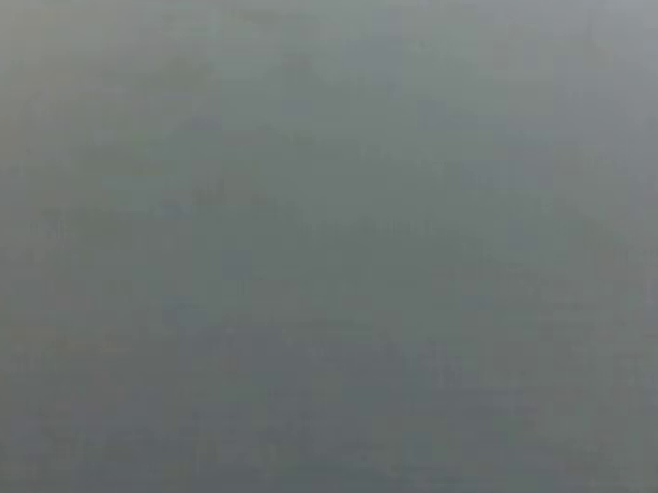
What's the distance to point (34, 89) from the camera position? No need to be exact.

0.27m

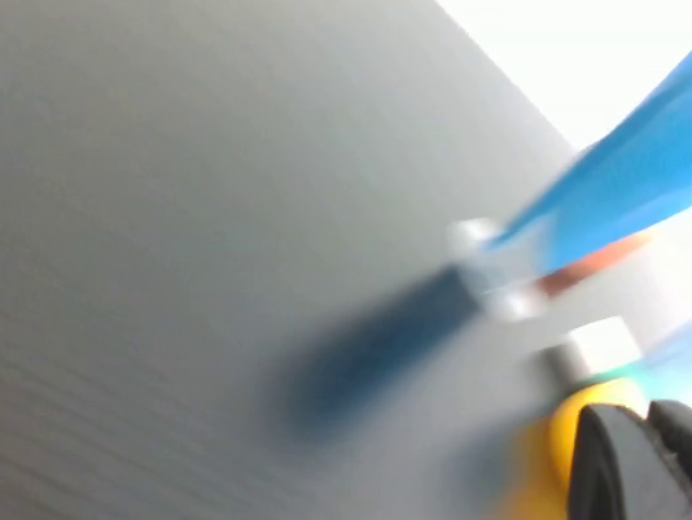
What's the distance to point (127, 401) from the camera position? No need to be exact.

0.16m

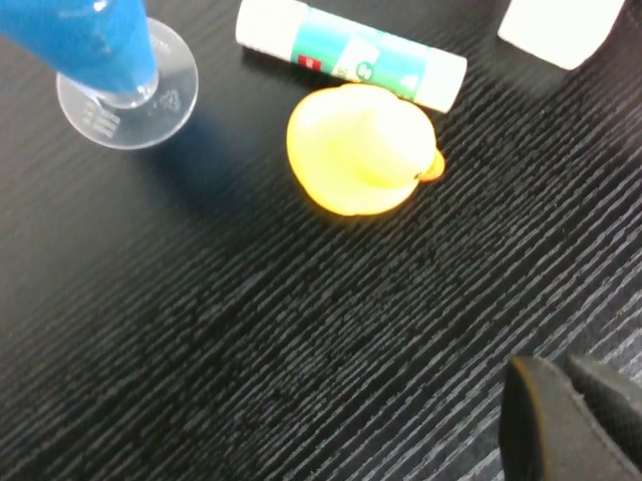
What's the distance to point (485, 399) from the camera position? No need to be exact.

0.22m

